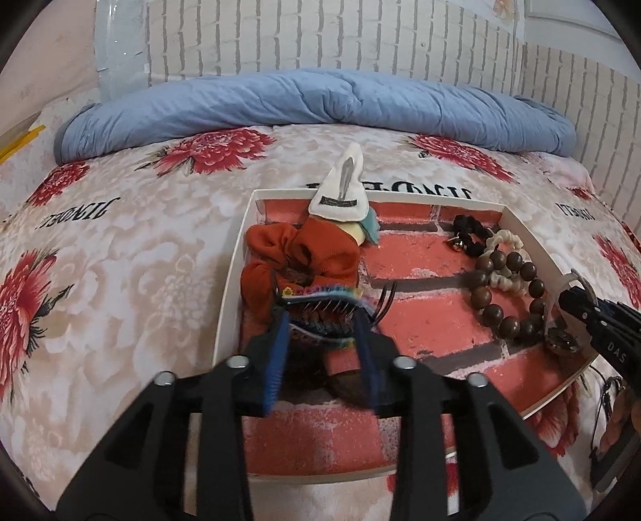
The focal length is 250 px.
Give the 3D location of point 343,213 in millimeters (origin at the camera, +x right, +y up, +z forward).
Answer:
(20, 35, 206)

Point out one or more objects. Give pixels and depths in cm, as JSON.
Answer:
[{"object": "white pointy clip", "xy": [341, 188], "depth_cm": 23.7}, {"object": "orange scrunchie", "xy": [296, 256], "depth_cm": 16.6}, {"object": "flat white tray", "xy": [236, 256], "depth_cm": 17.1}, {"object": "comb clip", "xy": [320, 298], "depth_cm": 14.0}, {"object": "flowery bed cover", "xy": [119, 249], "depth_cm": 21.3}]

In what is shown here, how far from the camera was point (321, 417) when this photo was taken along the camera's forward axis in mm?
121

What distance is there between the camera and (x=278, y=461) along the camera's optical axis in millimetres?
99

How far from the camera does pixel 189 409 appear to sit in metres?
0.062

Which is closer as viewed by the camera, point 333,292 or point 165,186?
point 333,292

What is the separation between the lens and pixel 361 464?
0.099 meters

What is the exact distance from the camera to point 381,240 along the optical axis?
0.794 ft

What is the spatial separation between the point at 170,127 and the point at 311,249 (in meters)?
0.603

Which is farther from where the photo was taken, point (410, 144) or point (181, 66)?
point (181, 66)

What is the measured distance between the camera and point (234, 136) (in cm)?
47.0

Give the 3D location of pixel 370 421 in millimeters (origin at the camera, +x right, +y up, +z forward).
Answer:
(30, -97, 120)

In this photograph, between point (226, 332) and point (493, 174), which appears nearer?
point (226, 332)

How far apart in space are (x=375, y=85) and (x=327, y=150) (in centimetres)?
33.9

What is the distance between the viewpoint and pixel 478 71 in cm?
76.9

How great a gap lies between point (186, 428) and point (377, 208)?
0.255 metres

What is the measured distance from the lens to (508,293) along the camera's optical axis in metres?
0.195

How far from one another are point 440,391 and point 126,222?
0.356 m
